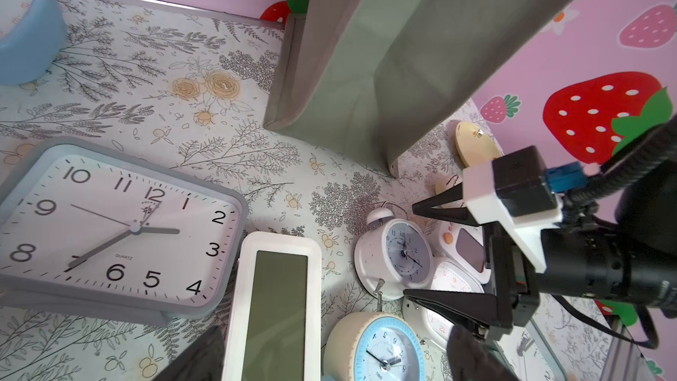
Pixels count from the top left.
Input: If x-coordinates increased from the right edge toward the left edge, would the white digital clock at (272, 321) have a higher x-coordinate than the white twin-bell clock at (396, 256)?
Output: yes
Input: If a robot correctly reported which side of the white digital clock at (272, 321) the white twin-bell clock at (396, 256) is on, what did it report, left or right?
Output: right
Input: Under the convention that brightness falls off with distance from the lens in a depth image, which object shows up more dimly, the white twin-bell clock at (396, 256) or the white digital clock at (272, 321)?
Output: the white twin-bell clock
